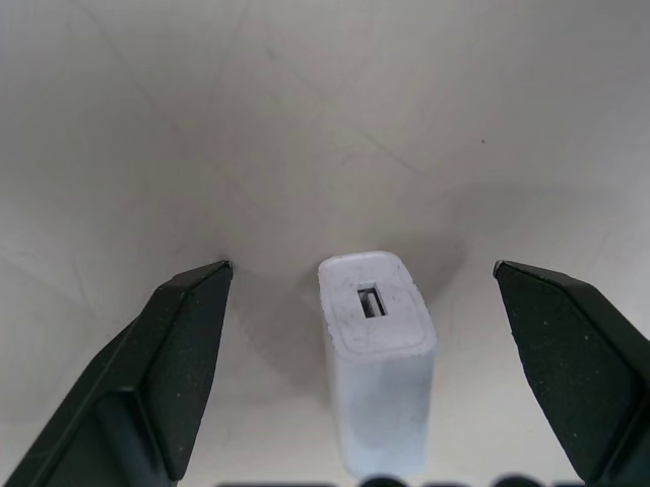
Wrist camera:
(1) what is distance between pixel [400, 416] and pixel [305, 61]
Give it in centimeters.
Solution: ~7.7 cm
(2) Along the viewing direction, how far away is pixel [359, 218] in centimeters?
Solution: ~9.8 cm
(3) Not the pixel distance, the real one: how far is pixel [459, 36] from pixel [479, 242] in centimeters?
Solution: ~5.1 cm
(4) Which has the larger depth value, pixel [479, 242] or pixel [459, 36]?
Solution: pixel [479, 242]
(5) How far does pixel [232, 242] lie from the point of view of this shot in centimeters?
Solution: ~9.6 cm
